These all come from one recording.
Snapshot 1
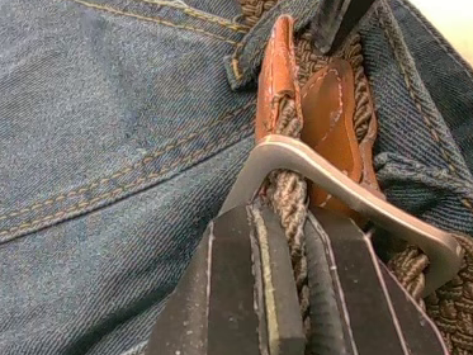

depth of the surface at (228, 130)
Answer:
roughly 17.2 cm
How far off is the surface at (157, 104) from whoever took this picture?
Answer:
roughly 18.8 cm
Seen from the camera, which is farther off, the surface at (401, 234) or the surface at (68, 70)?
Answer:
the surface at (68, 70)
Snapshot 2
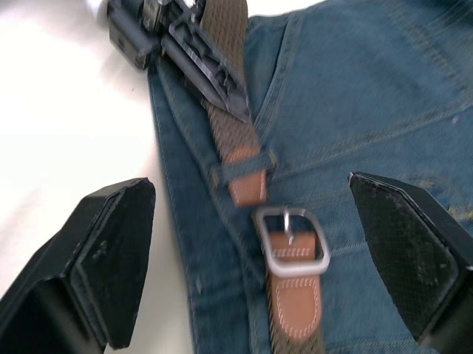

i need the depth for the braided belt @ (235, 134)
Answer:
roughly 17.2 cm
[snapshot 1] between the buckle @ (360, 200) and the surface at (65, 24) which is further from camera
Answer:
the surface at (65, 24)
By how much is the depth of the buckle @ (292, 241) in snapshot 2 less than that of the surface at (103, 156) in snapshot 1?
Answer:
4.9 cm
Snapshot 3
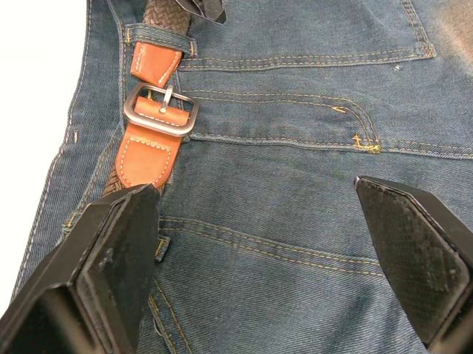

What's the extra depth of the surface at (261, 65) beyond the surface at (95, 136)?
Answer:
roughly 3.4 cm
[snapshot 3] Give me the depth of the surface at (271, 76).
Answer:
roughly 19.6 cm
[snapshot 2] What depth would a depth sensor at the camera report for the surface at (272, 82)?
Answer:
roughly 21.6 cm
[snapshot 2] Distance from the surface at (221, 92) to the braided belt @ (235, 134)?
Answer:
roughly 2.6 cm
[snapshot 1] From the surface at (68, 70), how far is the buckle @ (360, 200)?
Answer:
roughly 16.3 cm
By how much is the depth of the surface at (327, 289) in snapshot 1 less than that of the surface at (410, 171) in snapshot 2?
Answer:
13.1 cm
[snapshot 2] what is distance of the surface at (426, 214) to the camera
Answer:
roughly 6.5 cm
